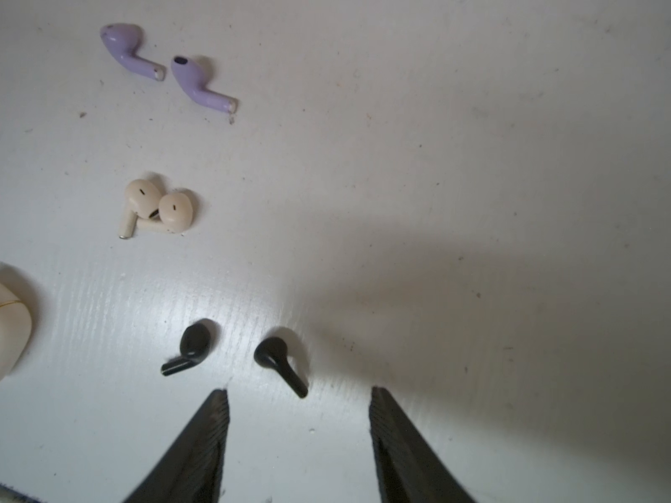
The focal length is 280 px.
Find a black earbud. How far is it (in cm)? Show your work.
Location: (194, 344)
Edge pixels: (177, 371), (206, 327)
Size in pixels = √((206 - 177)² + (371 - 327)²) = 53 px
Actual size ≈ 2.7 cm
Distance from the camera = focal length · actual size / size in pixels = 280 · 2.7 / 53 = 14.3 cm
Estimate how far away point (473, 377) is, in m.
0.133
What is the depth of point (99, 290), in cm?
15.1
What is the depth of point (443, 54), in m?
0.130
